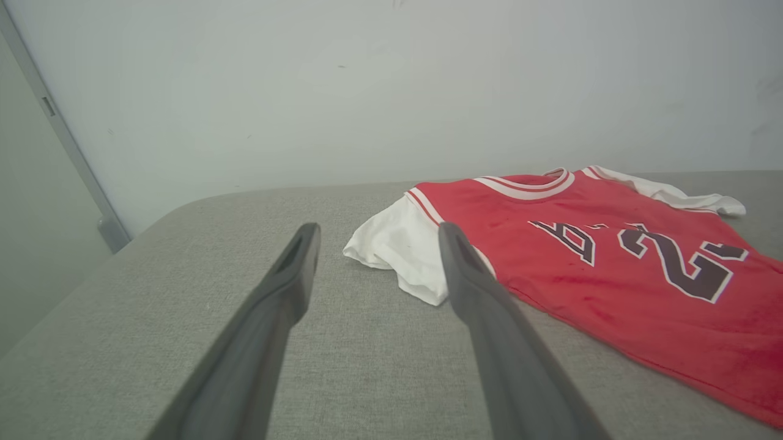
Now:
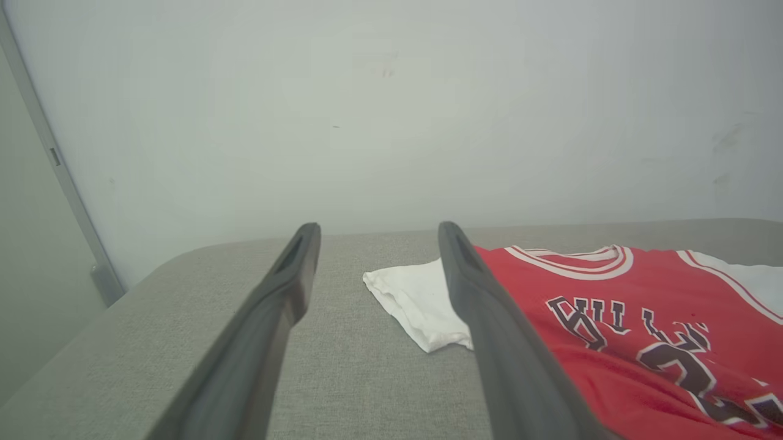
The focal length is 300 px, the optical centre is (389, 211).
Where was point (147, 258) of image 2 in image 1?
[153, 211]
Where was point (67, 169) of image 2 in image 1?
[63, 119]
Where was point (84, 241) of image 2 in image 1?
[88, 195]
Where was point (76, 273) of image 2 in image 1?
[84, 226]
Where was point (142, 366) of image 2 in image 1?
[143, 312]
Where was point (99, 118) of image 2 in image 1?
[89, 62]
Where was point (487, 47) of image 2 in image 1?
out of view
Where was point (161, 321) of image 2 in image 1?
[163, 268]
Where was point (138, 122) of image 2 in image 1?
[129, 65]
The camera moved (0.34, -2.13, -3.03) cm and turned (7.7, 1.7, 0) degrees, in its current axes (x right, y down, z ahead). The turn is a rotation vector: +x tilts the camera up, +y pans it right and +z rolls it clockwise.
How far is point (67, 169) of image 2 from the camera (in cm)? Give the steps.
In image 1: (63, 119)
Lens distortion: too large to triangulate
Estimated depth ~ 62.0 cm
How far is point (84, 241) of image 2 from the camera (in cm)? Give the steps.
In image 1: (88, 195)
Lens distortion: too large to triangulate
Estimated depth ~ 65.8 cm
